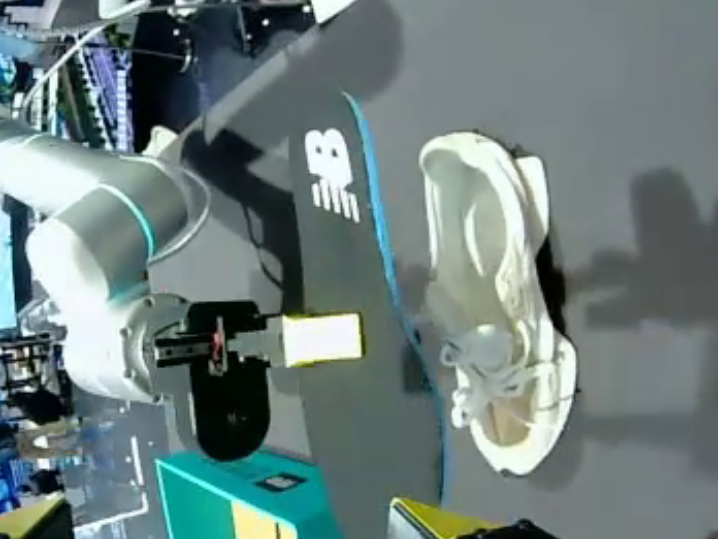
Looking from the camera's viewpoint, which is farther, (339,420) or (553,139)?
(553,139)

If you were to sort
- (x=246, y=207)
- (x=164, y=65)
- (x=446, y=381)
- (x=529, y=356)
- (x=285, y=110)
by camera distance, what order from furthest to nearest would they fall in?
(x=164, y=65), (x=246, y=207), (x=285, y=110), (x=446, y=381), (x=529, y=356)

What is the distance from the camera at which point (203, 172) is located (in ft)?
2.461

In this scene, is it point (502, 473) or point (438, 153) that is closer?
point (438, 153)

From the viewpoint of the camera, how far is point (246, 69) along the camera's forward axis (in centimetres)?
188.6

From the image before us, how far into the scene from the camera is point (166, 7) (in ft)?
4.466

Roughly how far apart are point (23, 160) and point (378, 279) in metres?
0.459

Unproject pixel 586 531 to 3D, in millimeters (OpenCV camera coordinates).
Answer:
(239, 228, 325)

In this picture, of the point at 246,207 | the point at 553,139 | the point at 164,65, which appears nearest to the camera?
the point at 553,139

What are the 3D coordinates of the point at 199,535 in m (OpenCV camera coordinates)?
(-0.274, 0.483, 0.649)

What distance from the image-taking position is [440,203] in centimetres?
36.1

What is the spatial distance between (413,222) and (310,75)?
0.261 metres

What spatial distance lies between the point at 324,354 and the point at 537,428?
0.212 metres

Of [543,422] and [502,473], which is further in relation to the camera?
[502,473]

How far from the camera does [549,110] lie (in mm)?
363

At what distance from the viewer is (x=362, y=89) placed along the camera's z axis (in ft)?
1.662

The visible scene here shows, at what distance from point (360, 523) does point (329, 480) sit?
3.2 centimetres

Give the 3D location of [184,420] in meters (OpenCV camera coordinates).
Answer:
(-0.115, 0.100, 0.263)

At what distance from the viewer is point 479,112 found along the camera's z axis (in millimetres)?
411

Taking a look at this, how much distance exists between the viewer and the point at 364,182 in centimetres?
21.5

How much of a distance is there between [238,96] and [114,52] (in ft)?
7.664

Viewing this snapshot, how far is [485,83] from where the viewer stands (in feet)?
1.322

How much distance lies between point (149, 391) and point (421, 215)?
320 millimetres
